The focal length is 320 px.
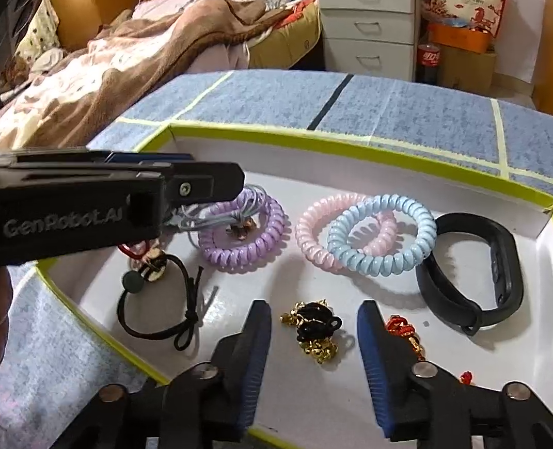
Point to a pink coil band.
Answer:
[311, 243]

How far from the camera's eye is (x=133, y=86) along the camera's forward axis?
2.094ft

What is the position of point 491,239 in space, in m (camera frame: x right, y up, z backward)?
(0.113, -0.007, -0.140)

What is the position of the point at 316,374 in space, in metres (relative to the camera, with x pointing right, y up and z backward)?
(0.016, -0.064, -0.125)

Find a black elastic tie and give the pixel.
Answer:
(160, 303)

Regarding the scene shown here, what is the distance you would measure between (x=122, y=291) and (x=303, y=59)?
1.241 meters

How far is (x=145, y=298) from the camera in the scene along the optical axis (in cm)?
16.8

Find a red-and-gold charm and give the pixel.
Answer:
[403,330]

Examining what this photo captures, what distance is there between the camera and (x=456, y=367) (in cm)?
11.2

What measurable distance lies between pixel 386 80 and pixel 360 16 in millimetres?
1001

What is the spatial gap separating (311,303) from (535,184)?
0.604ft

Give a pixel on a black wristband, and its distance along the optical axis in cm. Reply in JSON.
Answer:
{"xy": [474, 276], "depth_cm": 13.8}

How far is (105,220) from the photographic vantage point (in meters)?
0.068

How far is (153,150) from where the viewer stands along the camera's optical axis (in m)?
0.230

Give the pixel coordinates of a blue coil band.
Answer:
(381, 234)

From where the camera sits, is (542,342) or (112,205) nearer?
(112,205)

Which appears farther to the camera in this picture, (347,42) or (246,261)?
(347,42)

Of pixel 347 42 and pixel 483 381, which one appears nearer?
pixel 483 381

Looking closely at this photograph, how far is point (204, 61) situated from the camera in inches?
27.53

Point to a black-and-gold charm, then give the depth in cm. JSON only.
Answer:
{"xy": [315, 327], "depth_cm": 12.7}

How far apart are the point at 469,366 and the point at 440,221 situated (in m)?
0.075

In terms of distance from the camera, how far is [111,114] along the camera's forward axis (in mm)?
570

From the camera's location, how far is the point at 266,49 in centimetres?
94.1
